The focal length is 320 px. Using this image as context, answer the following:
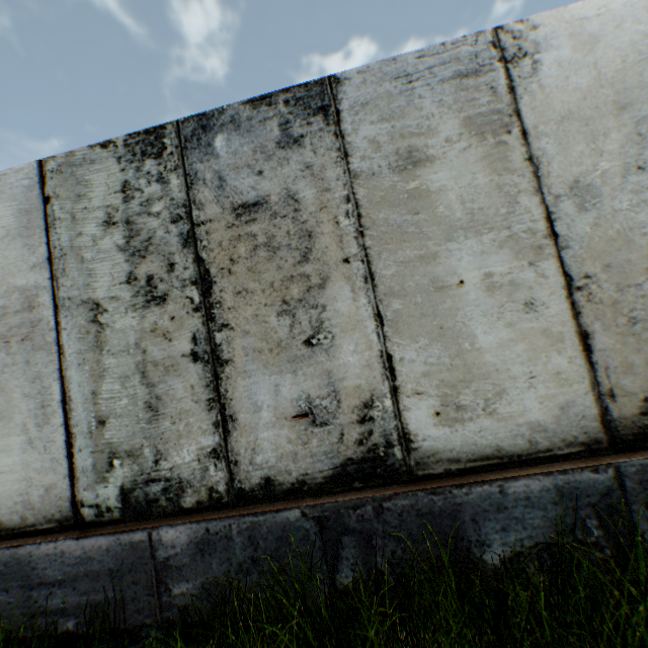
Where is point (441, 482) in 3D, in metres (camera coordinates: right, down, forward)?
(0.75, 1.01, 2.07)

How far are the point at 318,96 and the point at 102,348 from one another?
252 centimetres

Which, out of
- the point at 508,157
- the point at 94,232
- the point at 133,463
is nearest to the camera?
the point at 508,157

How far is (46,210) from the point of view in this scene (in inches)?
105

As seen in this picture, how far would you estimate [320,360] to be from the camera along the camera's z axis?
2.26 metres

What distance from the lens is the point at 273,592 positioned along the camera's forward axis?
1.97 meters

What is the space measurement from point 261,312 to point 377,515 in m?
1.56

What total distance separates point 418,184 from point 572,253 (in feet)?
3.60

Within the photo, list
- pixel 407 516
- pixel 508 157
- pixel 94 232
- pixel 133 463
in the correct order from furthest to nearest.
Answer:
pixel 94 232, pixel 133 463, pixel 508 157, pixel 407 516

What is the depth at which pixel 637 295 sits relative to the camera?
2.03 m

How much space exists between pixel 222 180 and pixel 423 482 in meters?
2.58

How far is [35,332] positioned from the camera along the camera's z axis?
2.58m

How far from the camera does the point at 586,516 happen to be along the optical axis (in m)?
1.93

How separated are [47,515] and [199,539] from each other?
1244 mm

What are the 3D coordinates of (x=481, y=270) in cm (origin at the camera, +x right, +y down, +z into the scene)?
(105, -36, 217)

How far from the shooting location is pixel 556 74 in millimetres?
2215

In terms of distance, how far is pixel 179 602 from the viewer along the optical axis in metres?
2.21

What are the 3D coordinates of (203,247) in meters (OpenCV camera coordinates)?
(-0.92, -0.58, 2.45)

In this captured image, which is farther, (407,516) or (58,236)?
(58,236)

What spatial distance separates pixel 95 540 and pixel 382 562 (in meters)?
2.03

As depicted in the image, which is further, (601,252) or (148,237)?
(148,237)

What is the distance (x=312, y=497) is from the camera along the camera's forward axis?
2186 millimetres

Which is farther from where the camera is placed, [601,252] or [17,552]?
[17,552]
